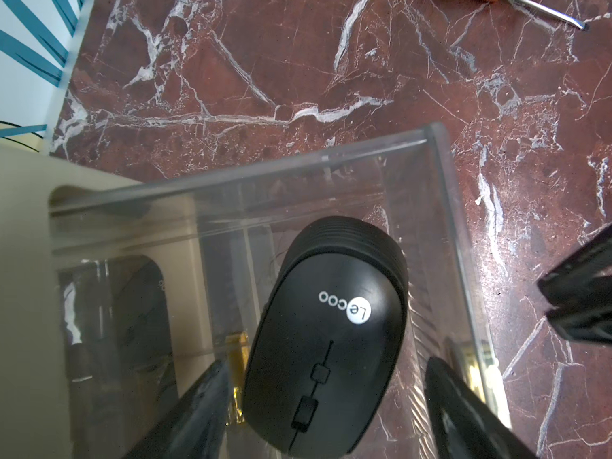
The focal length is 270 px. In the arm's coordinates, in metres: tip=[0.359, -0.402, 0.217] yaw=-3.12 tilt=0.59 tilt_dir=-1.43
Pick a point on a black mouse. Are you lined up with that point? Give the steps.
Black mouse: at (329, 336)
Where the gripper would land: (329, 359)
Error right in the image ≈ 0.000 m
Error up in the image ≈ 0.008 m
Image right, in the arm's axes = (cos(yaw), sin(yaw)) = (cos(-3.12), sin(-3.12)) = (-1.000, -0.022)
Image up, in the arm's axes = (-sin(yaw), cos(yaw)) = (0.022, -1.000)
Move = error right × image right + error up × image up = 0.000 × (-1.000, -0.022) + 0.008 × (0.022, -1.000) = (0.000, -0.008) m
Target = tip + move = (0.359, -0.402) + (0.000, -0.008) = (0.359, -0.410) m
Length of the move = √(0.000² + (-0.008)²) = 0.008 m
Lined up (within 0.02 m)? 0.008 < 0.02, so yes
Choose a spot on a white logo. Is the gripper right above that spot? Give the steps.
White logo: at (359, 307)
Where the gripper would land: (329, 359)
Error right in the image ≈ 0.012 m
Error up in the image ≈ 0.019 m
Image right, in the arm's axes = (cos(yaw), sin(yaw)) = (cos(-3.12), sin(-3.12)) = (-1.000, -0.022)
Image up, in the arm's axes = (-sin(yaw), cos(yaw)) = (0.022, -1.000)
Move = error right × image right + error up × image up = 0.012 × (-1.000, -0.022) + 0.019 × (0.022, -1.000) = (-0.012, -0.019) m
Target = tip + move = (0.359, -0.402) + (-0.012, -0.019) = (0.347, -0.421) m
Length of the move = √((-0.012)² + (-0.019)²) = 0.022 m
Lined up (within 0.02 m)? 0.022 ≥ 0.02, so no
